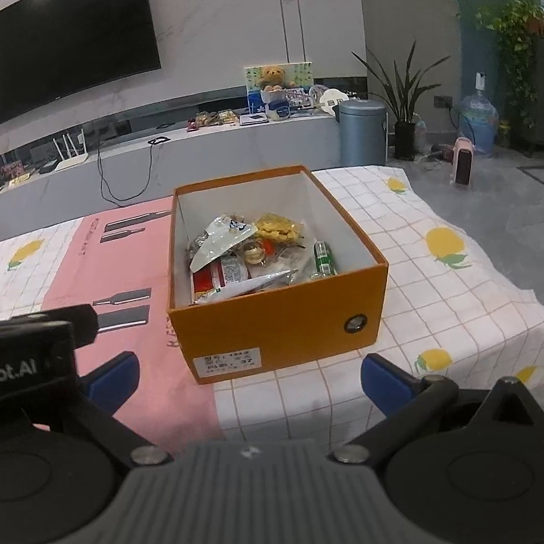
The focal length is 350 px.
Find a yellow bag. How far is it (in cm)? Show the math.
Location: (280, 228)
Edge pixels: (254, 223), (302, 235)
Apparent size = √((302 - 254)² + (235 - 223)²) = 49 px
Real size ≈ 7.1 cm
Distance from the camera = focal length × real size / apparent size = 350 × 7.1 / 49 = 50.7 cm
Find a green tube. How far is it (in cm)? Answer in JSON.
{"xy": [324, 258], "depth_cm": 45.9}
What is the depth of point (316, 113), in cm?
165.2
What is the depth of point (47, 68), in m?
1.35
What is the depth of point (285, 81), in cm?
167.6
